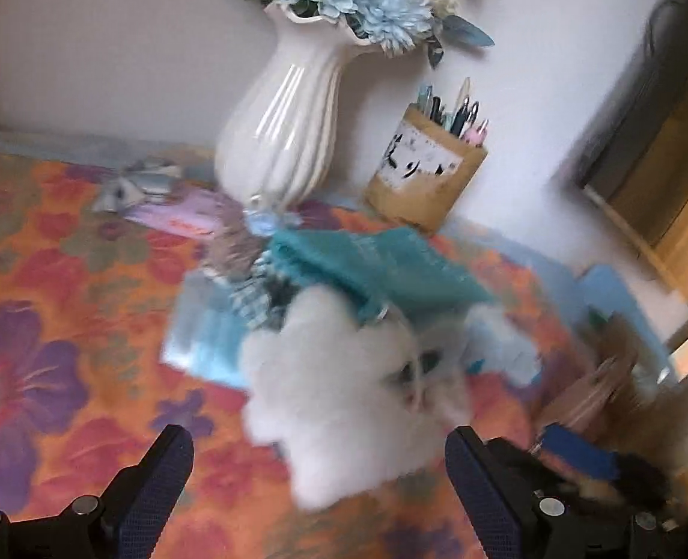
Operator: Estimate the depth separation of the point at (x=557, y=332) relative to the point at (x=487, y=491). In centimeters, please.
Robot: 34.0cm
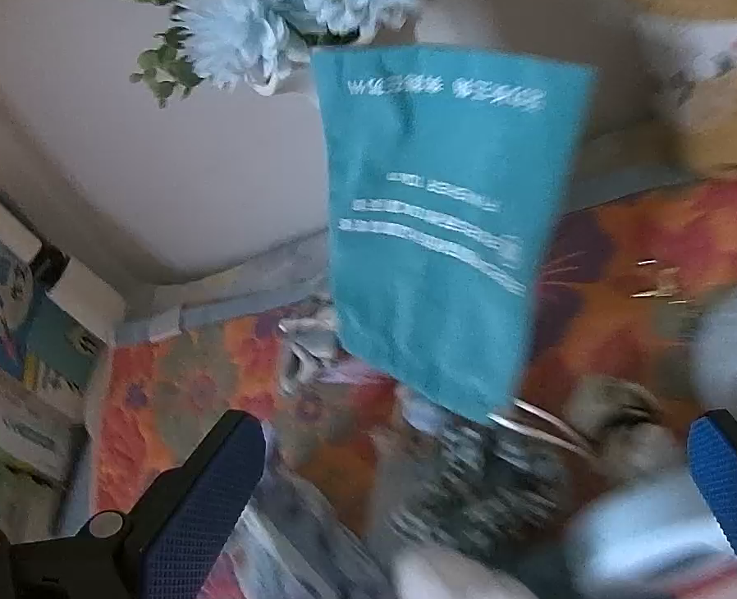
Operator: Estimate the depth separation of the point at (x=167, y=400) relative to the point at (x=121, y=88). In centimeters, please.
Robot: 5.8cm
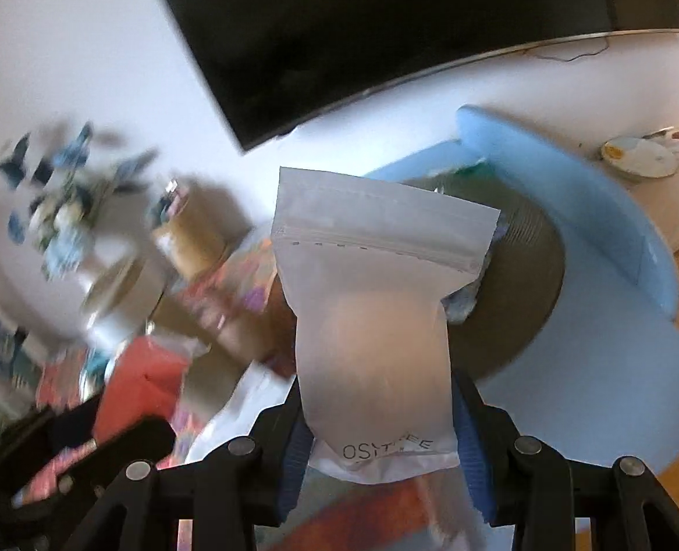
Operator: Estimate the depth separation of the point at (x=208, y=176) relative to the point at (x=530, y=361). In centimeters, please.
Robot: 30.0cm
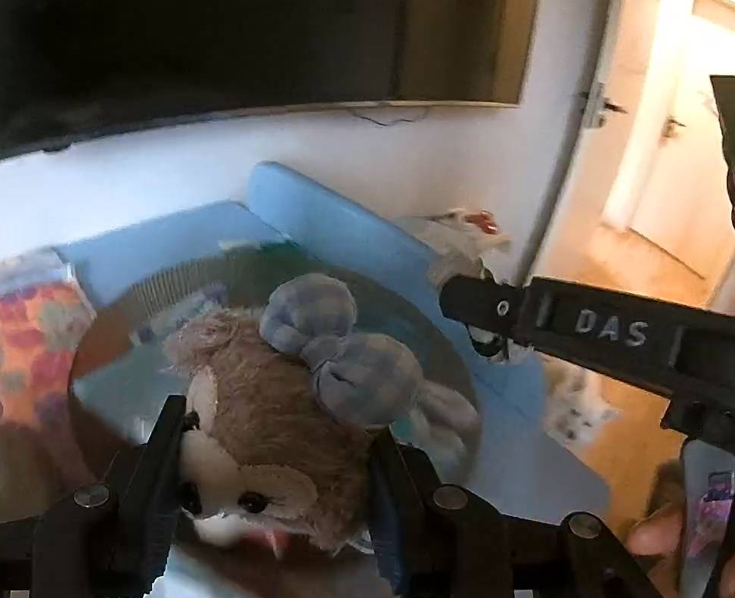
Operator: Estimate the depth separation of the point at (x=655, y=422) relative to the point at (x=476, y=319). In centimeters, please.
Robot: 143.0cm
